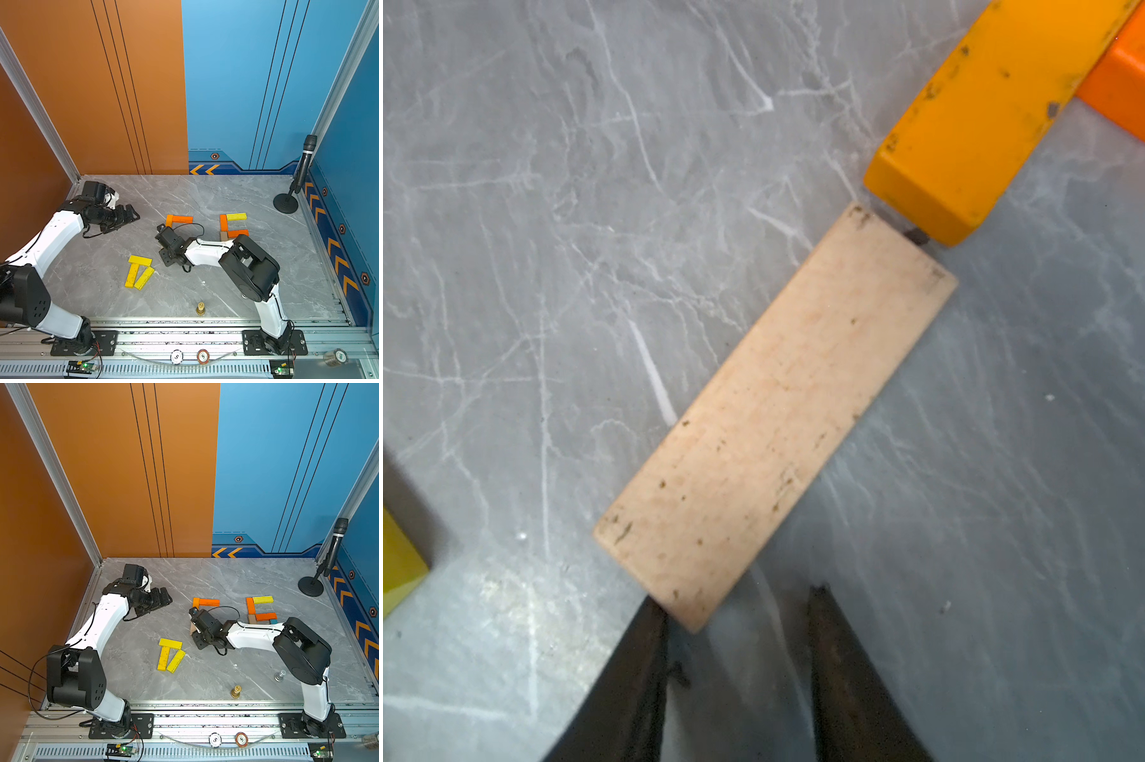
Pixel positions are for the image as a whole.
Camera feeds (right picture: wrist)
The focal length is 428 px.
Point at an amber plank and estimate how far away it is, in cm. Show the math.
Location: (994, 111)
Opposite edges: (949, 56), (1049, 129)
Size in the image = sqrt((1049 - 949)^2 + (129 - 56)^2) = 124 px
True size ≈ 2.9 cm
Distance = focal length * true size / size in the image = 428 * 2.9 / 124 = 10.0 cm
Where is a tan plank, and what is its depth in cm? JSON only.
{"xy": [776, 421], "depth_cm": 9.3}
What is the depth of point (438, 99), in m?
0.12
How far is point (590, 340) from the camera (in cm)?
11.0
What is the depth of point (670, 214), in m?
0.12
